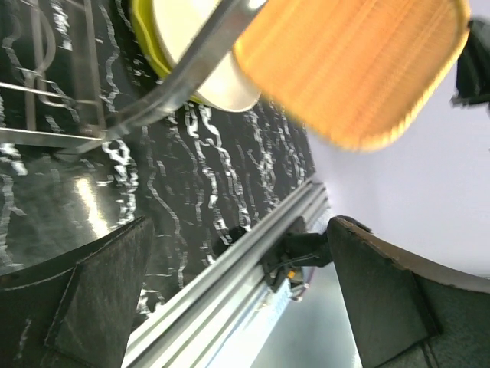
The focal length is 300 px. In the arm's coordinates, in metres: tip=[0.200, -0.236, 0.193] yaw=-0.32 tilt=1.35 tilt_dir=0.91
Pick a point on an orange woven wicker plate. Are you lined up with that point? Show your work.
Orange woven wicker plate: at (353, 67)
Where the gripper would land if lowered straight down: (58, 245)
Gap right in the image: about 0.103 m
Gap up in the image: about 0.147 m
Image right, in the arm's axes = (cos(yaw), sin(yaw)) = (cos(-0.32), sin(-0.32)) = (0.949, -0.315)
Image up, in the arm's axes = (-sin(yaw), cos(yaw)) = (0.315, 0.949)
Move = gap right * image right + gap up * image up = 0.103 * (0.949, -0.315) + 0.147 * (0.315, 0.949) = (0.144, 0.107) m
Target = tip + move = (0.200, -0.236) + (0.144, 0.107) = (0.344, -0.129) m
Distance to move = sqrt(0.144^2 + 0.107^2) = 0.179 m
Lined up (within 0.02 m)? 0.179 >= 0.02, so no
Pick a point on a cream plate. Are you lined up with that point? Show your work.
Cream plate: at (227, 90)
Where the gripper would land if lowered straight down: (58, 245)
Gap right in the image: about 0.171 m
Gap up in the image: about 0.238 m
Image right, in the arm's axes = (cos(yaw), sin(yaw)) = (cos(-0.32), sin(-0.32)) = (0.949, -0.315)
Image up, in the arm's axes = (-sin(yaw), cos(yaw)) = (0.315, 0.949)
Move = gap right * image right + gap up * image up = 0.171 * (0.949, -0.315) + 0.238 * (0.315, 0.949) = (0.237, 0.172) m
Target = tip + move = (0.200, -0.236) + (0.237, 0.172) = (0.437, -0.064) m
Distance to move = sqrt(0.237^2 + 0.172^2) = 0.293 m
Lined up (within 0.02 m)? 0.293 >= 0.02, so no
